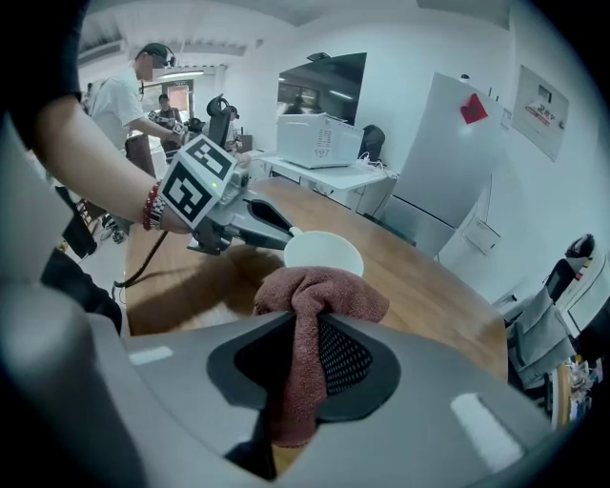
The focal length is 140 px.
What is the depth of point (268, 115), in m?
2.045
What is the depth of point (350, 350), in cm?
6.9
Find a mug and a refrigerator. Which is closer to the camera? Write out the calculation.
Mug: at (329, 254), depth ≈ 15.9 cm
Refrigerator: at (417, 213), depth ≈ 82.0 cm
Depths: 15.9 < 82.0
Answer: mug
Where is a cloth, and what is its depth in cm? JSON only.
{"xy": [308, 292], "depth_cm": 10.4}
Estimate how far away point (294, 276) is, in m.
0.112
